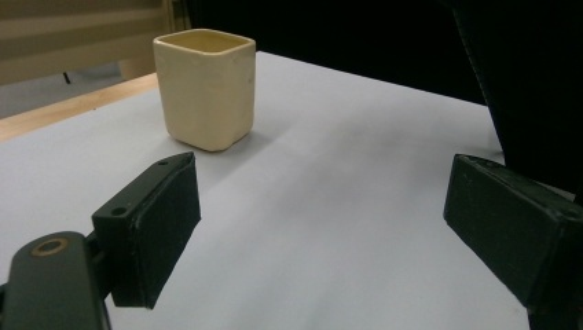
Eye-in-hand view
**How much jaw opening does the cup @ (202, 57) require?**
Around 97 millimetres, I'd say.

